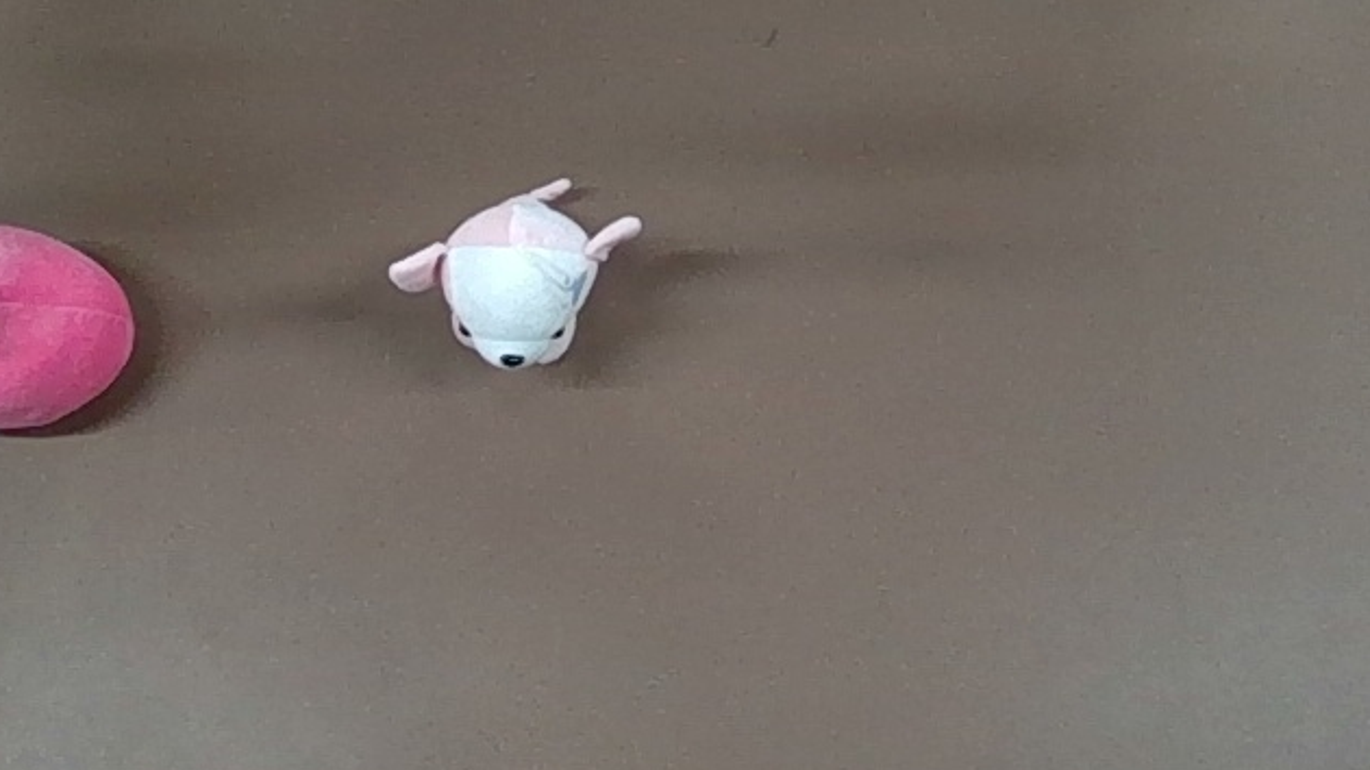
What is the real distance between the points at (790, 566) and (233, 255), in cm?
49.3
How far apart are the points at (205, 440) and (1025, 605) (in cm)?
61.6
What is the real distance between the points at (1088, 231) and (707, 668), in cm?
45.1
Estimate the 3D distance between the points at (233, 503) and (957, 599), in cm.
53.4
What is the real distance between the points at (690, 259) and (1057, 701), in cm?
41.4
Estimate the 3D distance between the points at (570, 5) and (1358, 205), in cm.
65.2
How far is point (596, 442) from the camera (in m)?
1.07
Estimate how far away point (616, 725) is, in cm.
100.7
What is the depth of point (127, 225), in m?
1.15
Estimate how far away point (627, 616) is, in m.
1.03
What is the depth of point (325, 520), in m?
1.06
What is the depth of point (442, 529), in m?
1.06
